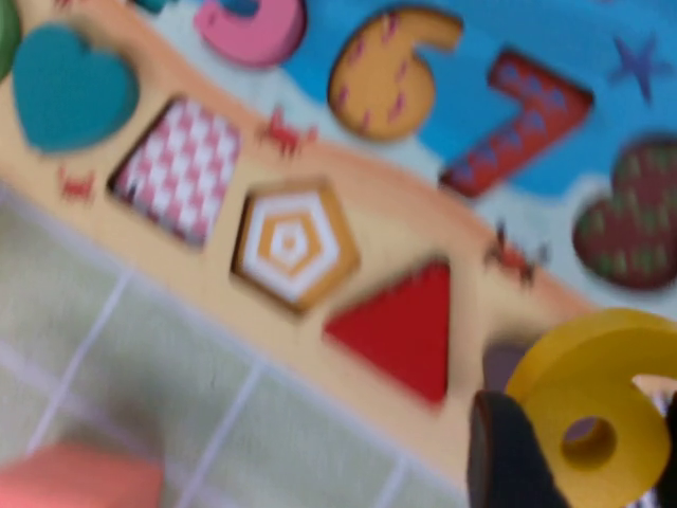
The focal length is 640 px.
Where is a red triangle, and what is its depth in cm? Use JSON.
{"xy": [402, 329], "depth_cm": 16.4}
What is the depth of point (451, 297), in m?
0.168
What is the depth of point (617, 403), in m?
0.110
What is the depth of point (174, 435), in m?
0.182
